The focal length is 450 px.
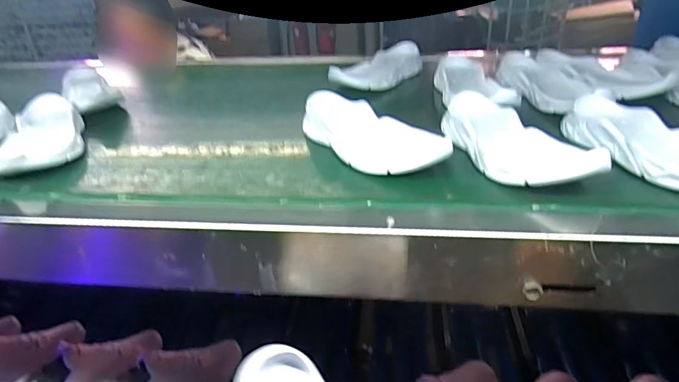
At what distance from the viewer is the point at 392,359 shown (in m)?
0.821

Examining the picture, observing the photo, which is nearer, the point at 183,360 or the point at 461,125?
the point at 461,125

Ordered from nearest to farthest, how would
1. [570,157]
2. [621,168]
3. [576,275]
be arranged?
[576,275] < [570,157] < [621,168]

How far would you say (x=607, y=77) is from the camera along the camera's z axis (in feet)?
2.227

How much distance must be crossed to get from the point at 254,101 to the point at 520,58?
449 millimetres

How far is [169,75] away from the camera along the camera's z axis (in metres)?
0.869

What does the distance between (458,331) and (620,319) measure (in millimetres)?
283

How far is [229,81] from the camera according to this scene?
85.2 centimetres

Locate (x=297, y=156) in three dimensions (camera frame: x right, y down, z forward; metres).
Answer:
(-0.052, -0.043, 0.555)

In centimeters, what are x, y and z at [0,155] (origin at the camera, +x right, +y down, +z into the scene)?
(-39.3, -4.1, 51.8)

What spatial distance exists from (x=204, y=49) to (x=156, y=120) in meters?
0.875

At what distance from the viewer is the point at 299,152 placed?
564 mm

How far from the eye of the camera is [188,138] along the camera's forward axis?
670 millimetres

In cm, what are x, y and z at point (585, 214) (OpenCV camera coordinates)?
(22.5, 2.1, 40.9)

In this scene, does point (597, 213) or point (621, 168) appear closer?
point (597, 213)

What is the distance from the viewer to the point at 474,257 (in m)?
0.395

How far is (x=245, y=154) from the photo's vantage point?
1.860ft

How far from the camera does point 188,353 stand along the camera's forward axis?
28.57 inches

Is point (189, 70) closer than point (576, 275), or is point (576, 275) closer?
point (576, 275)

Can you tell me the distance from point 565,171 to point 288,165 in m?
0.291

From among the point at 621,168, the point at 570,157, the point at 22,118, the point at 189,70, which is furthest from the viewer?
the point at 189,70

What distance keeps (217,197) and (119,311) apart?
84.2cm

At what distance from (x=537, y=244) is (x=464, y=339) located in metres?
0.477
